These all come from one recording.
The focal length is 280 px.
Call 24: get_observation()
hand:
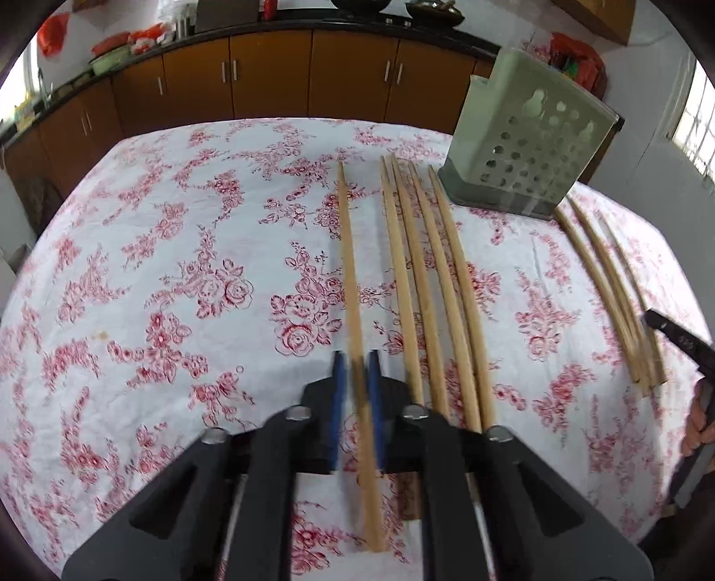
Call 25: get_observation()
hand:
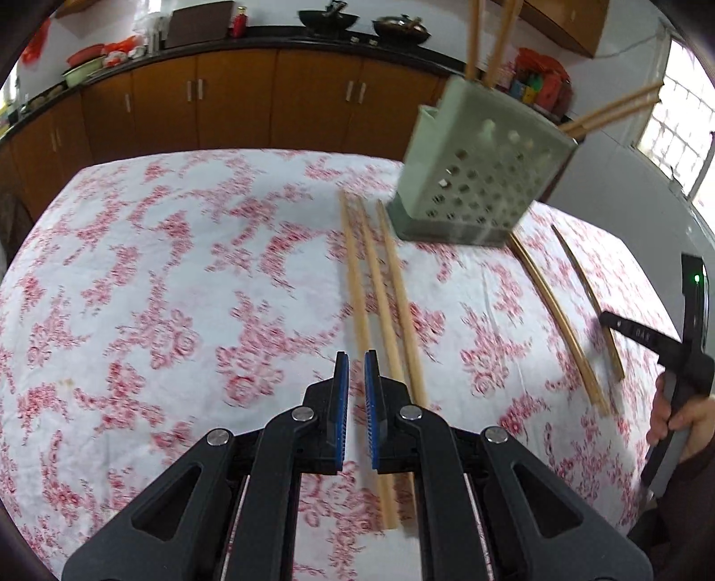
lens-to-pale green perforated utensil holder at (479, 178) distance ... 189 mm
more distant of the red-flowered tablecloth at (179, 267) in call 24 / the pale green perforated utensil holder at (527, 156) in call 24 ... the pale green perforated utensil holder
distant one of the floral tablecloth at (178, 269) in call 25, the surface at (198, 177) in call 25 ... the surface at (198, 177) in call 25
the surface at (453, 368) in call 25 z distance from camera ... 164 mm
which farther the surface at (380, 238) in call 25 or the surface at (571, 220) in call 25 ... the surface at (571, 220) in call 25
